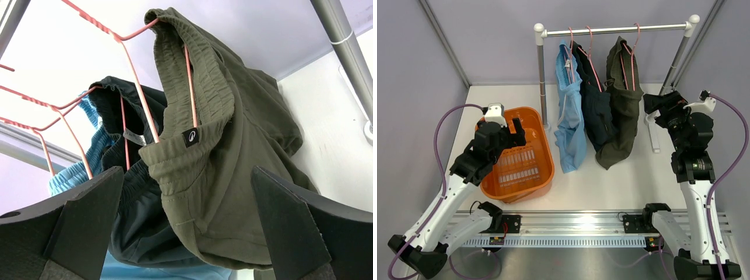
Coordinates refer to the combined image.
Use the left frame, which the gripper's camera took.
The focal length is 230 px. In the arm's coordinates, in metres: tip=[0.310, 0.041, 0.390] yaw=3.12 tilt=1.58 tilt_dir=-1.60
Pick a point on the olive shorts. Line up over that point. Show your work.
Olive shorts: at (232, 151)
Where the gripper would land: (346, 268)
Offset right in the picture ≈ -0.013 m
Offset up in the picture ≈ 0.078 m
Picture right, in the arm's axes = (cos(yaw), sin(yaw)) = (cos(3.12), sin(3.12)) = (-1.000, 0.022)
Picture up, in the arm's axes = (-sin(yaw), cos(yaw)) = (-0.022, -1.000)
Move = offset right * picture right + offset up * picture up = -0.013 * (-1.000, 0.022) + 0.078 * (-0.022, -1.000) = (0.011, -0.078) m
Target = tip + move = (0.310, 0.041) + (0.011, -0.078) = (0.321, -0.037) m
Distance to move = sqrt(0.011^2 + (-0.078)^2) = 0.079 m
Lined up before moving (within 0.02 m)? 0.079 >= 0.02, so no
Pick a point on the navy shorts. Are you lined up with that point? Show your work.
Navy shorts: at (140, 222)
Where the gripper would land: (346, 268)
Offset right in the picture ≈ -0.147 m
Offset up in the picture ≈ 0.027 m
Picture right, in the arm's axes = (cos(yaw), sin(yaw)) = (cos(3.12), sin(3.12)) = (-1.000, 0.022)
Picture up, in the arm's axes = (-sin(yaw), cos(yaw)) = (-0.022, -1.000)
Move = offset right * picture right + offset up * picture up = -0.147 * (-1.000, 0.022) + 0.027 * (-0.022, -1.000) = (0.146, -0.030) m
Target = tip + move = (0.310, 0.041) + (0.146, -0.030) = (0.456, 0.011) m
Distance to move = sqrt(0.146^2 + (-0.030)^2) = 0.149 m
Lined up (within 0.02 m)? 0.149 >= 0.02, so no
